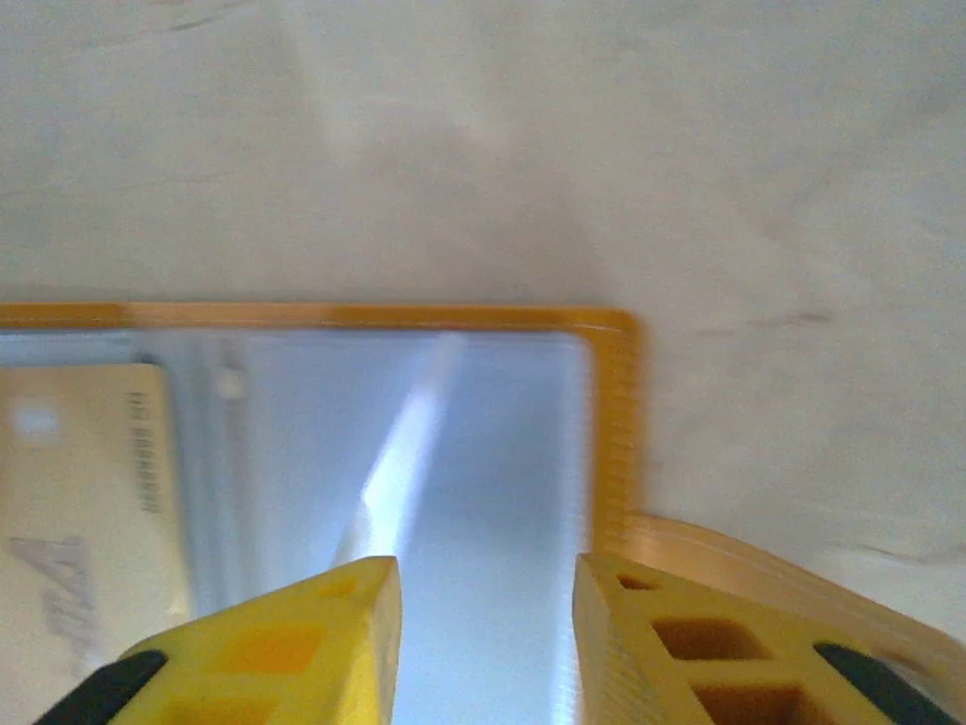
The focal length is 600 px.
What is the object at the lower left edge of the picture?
A gold or cream-coloured card
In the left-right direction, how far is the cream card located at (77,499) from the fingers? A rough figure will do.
left: 3 inches
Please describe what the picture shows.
The picture shows two yellow gripper fingers over a clear pouch with orange-brown edging that holds a gold or cream-coloured card, lying on a wrinkled, pale fabric-like surface.
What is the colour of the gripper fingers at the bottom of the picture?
Yellow
